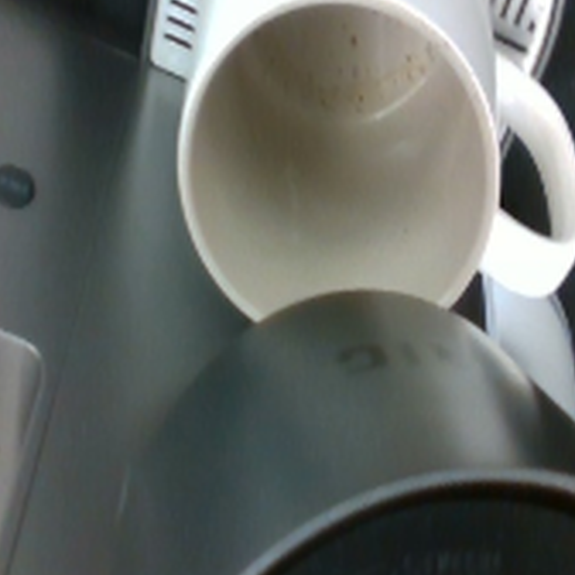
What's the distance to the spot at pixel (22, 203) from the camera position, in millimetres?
286
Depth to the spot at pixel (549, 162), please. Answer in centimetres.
29.9
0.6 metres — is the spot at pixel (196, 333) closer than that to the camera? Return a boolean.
true
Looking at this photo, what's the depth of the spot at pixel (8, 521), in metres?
0.232
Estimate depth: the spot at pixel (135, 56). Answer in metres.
0.346
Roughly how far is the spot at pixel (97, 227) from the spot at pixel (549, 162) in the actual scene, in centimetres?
15.9
